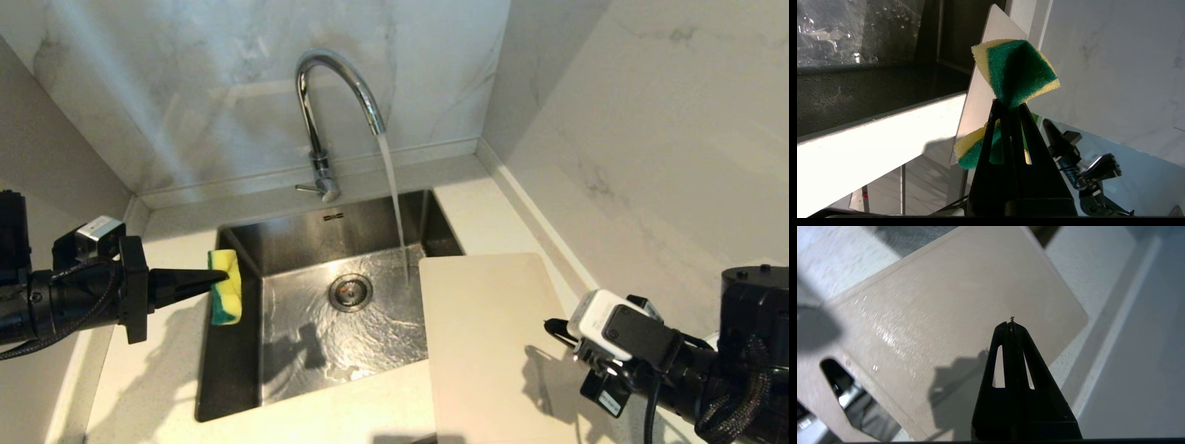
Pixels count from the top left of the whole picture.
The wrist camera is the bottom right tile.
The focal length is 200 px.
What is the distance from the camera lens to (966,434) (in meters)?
0.24

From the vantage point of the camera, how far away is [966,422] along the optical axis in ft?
0.81
